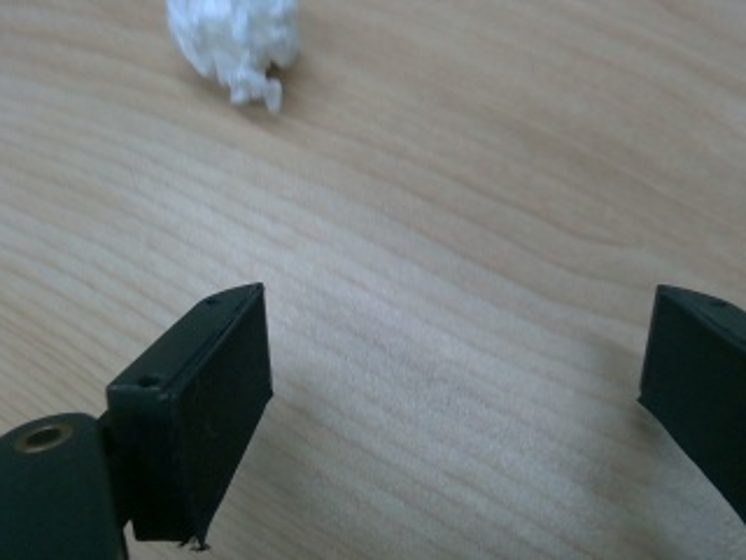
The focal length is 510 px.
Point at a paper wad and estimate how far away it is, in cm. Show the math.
Location: (236, 38)
Opposite edges: (185, 57), (294, 57)
Apparent span = 294 - 185 = 109 px
True span: about 3.1 cm
Distance = focal length * true span / apparent span = 510 * 3.1 / 109 = 14.5 cm
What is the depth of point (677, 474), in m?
0.110
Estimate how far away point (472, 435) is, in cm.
11.4
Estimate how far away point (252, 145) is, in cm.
14.7
